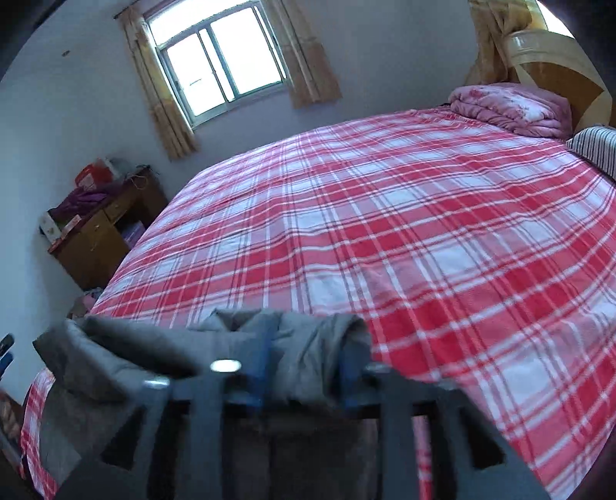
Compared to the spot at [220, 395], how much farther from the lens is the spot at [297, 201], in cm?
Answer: 42.7
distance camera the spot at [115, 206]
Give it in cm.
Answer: 144.8
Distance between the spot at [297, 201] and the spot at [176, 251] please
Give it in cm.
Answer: 30.6
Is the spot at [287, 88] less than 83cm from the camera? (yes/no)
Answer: no
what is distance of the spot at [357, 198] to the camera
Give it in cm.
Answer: 42.3
